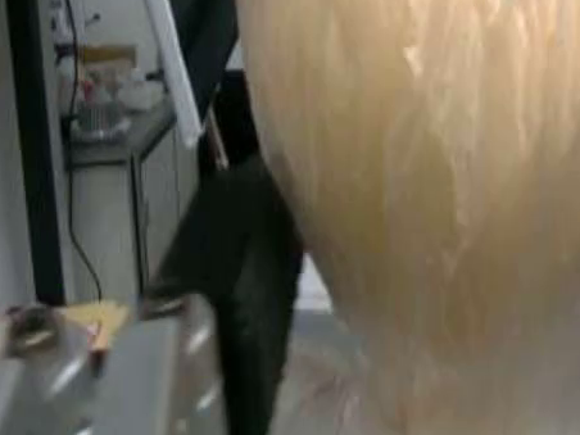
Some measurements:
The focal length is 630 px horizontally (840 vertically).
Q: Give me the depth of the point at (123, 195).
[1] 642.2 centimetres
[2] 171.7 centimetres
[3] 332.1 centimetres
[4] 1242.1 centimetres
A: 2
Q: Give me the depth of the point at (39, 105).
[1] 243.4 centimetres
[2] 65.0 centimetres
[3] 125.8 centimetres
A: 3
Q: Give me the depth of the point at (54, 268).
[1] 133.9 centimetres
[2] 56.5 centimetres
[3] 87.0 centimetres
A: 1
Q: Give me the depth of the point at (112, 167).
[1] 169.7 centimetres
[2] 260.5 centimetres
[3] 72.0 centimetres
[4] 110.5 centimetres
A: 1
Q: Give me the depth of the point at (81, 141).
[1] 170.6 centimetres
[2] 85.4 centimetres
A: 1
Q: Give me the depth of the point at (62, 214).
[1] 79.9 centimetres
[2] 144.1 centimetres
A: 2
